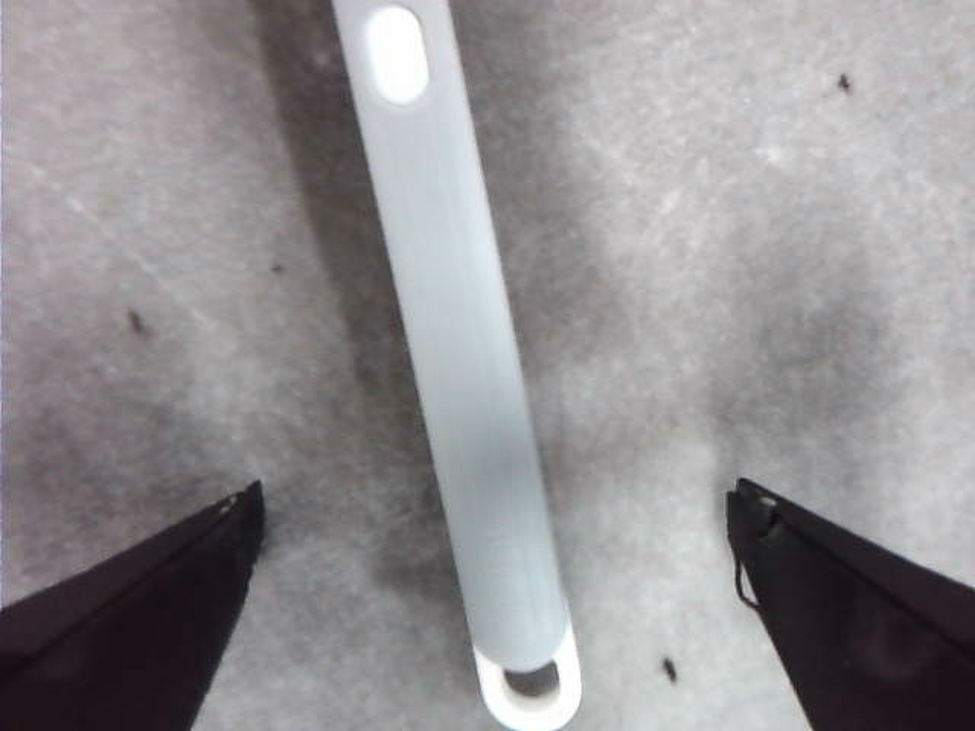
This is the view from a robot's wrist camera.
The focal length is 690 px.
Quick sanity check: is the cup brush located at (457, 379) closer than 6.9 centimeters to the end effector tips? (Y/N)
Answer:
Y.
